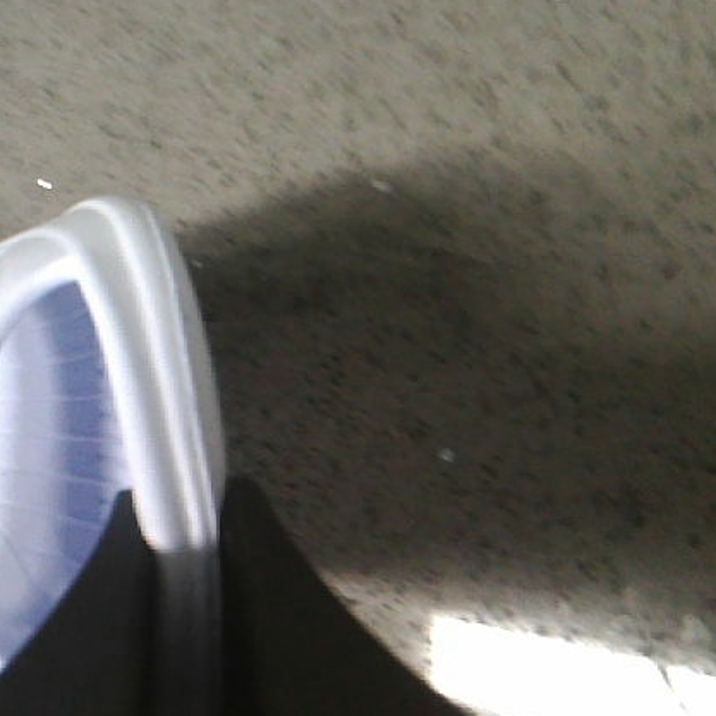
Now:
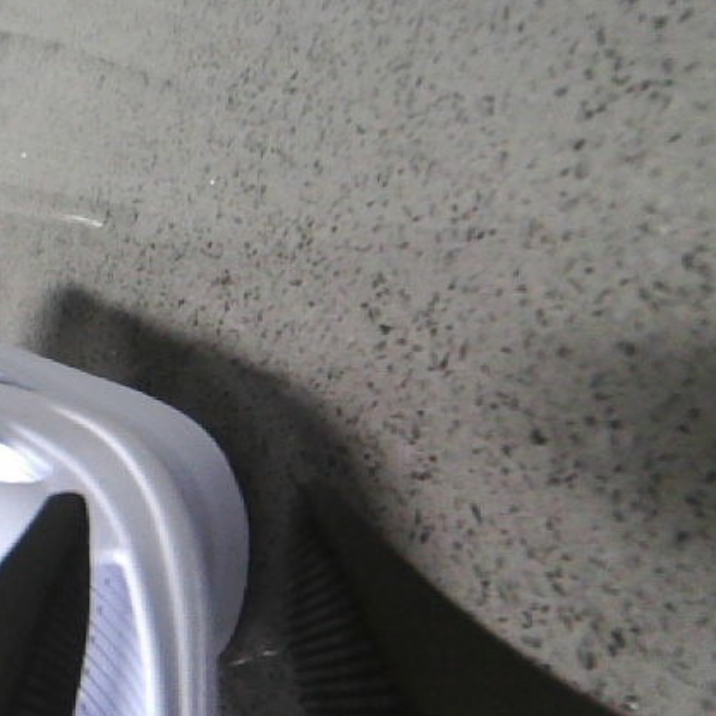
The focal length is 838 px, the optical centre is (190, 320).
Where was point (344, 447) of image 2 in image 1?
hidden
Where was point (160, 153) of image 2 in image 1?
out of view
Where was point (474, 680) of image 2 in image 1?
on the gripper
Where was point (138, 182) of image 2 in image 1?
out of view
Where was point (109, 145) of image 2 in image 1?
out of view
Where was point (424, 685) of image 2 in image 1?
on the gripper
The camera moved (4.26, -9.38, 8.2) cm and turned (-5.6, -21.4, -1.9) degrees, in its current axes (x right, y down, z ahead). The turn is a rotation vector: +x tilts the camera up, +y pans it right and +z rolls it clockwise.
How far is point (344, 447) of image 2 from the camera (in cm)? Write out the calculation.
Same point in image 1: hidden, so can't triangulate
Estimated depth ≈ 20.9 cm
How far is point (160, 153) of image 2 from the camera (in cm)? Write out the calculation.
Same point in image 1: out of view, so can't triangulate
Estimated depth ≈ 32.1 cm
